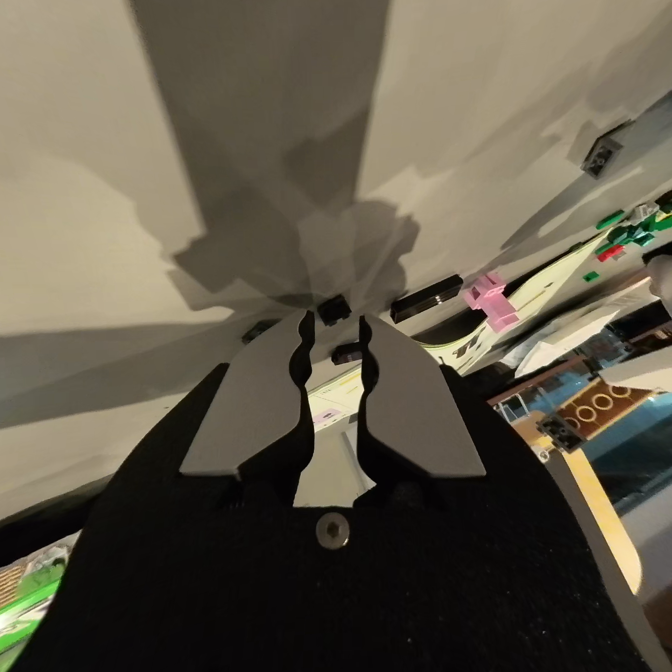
Prompt: Where along the depth axis is the spot at (358, 667), counting from the camera? Round it.
Response: about 4 centimetres

Prompt: Where along the depth axis is the spot at (548, 312), counting from the camera? Round it.
Response: about 42 centimetres

Prompt: Where along the depth axis is the spot at (129, 393), counting from the camera? Round it.
Response: about 14 centimetres

Prompt: Where along the depth axis is the spot at (526, 280), counting from the camera? Round it.
Response: about 26 centimetres

Prompt: Where along the depth axis is the spot at (10, 385), counting from the camera? Round it.
Response: about 10 centimetres

